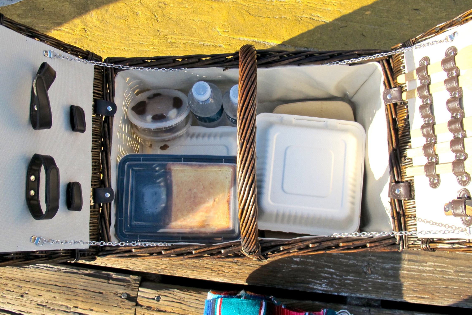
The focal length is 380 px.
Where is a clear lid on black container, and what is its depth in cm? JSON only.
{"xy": [177, 199], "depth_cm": 67.7}
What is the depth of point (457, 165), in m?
0.533
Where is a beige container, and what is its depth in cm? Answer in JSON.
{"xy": [319, 109], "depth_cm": 73.4}
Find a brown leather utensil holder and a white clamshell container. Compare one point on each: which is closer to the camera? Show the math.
Brown leather utensil holder: pixel (455, 117), depth ≈ 54.6 cm
White clamshell container: pixel (309, 173), depth ≈ 69.0 cm
Compare the depths: 54.6 < 69.0
Closer: brown leather utensil holder
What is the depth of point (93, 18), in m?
0.831
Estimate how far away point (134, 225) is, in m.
0.676
